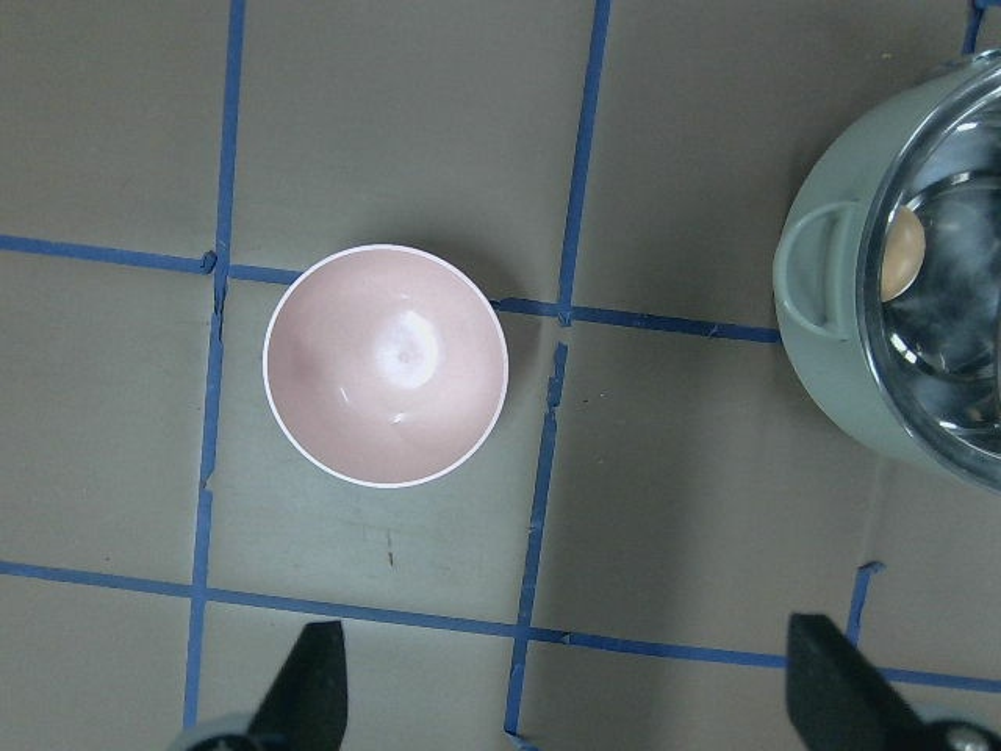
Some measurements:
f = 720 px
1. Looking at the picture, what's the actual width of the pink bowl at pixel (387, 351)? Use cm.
14.8 cm
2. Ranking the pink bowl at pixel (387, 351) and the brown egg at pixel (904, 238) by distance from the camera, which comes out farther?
the pink bowl
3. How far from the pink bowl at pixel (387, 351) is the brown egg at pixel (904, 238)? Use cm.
32.8 cm
